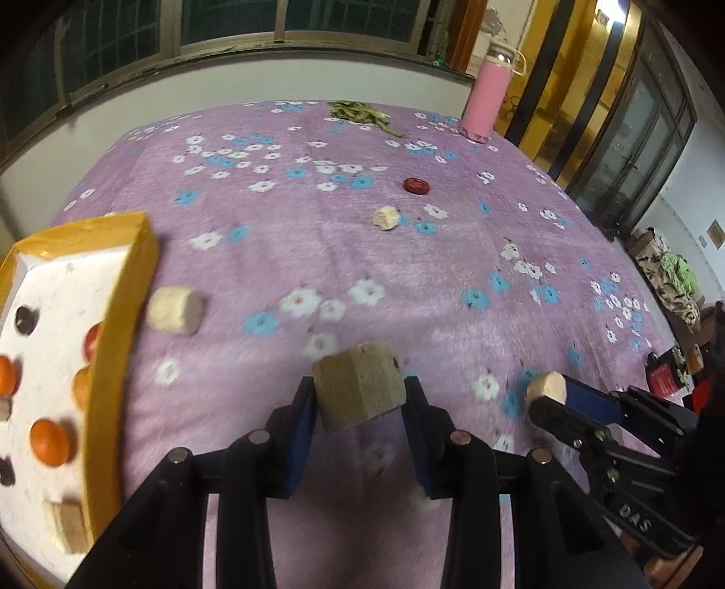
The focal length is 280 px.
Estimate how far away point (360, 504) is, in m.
0.12
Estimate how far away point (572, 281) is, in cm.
25.7
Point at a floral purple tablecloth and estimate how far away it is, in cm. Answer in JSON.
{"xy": [452, 271], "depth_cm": 22.3}
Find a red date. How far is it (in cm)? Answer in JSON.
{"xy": [416, 186], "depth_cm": 27.6}
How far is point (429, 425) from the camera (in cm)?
8.2
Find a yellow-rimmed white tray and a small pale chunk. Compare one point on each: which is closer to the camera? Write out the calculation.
Yellow-rimmed white tray: at (120, 326), depth: about 12.8 cm
Small pale chunk: at (385, 219), depth: about 22.8 cm
Depths: 12.8 < 22.8
Answer: yellow-rimmed white tray
